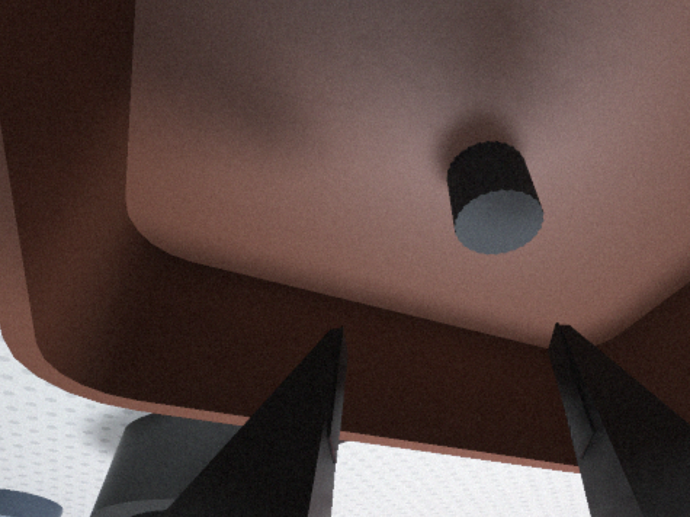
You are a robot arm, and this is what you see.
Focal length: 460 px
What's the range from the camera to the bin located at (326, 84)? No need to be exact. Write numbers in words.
one hundred thirty-one millimetres
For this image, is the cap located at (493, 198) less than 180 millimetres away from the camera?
yes
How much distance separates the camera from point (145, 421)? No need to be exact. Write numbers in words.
two hundred ninety-seven millimetres
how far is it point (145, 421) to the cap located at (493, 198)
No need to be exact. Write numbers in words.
two hundred fifty-eight millimetres
